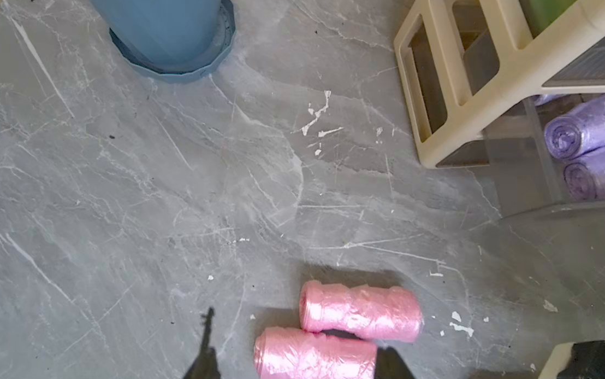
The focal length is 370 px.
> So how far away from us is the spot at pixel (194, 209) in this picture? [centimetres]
34.9 cm
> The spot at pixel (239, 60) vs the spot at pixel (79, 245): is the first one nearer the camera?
no
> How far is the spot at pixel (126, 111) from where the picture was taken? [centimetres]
36.4 cm
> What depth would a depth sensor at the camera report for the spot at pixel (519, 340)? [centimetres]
36.5 cm
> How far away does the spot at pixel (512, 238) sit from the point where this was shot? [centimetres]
39.3 cm
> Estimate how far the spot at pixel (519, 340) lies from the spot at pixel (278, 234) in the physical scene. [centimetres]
24.7 cm
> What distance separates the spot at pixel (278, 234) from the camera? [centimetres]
35.6 cm
